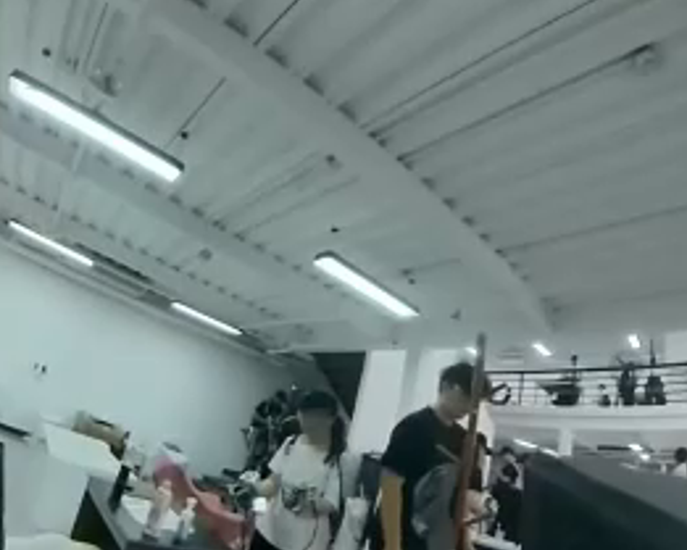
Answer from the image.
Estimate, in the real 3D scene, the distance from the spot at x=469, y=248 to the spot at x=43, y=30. 309 cm
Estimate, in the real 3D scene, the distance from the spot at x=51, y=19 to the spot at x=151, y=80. 69 cm
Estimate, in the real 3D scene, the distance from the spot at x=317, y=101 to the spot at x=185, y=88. 79 cm
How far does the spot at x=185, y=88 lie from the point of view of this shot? 202 cm
